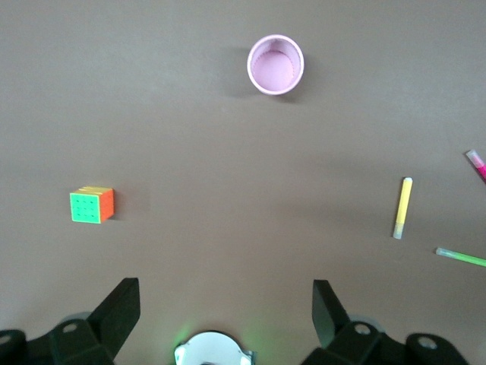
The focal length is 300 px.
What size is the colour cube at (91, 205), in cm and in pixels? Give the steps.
True size ≈ 7.9 cm
Edge pixels: (91, 186), (91, 223)
Size in pixels = 223 - 186 = 37 px
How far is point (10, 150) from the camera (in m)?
0.622
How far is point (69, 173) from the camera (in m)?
0.630
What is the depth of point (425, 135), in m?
0.573
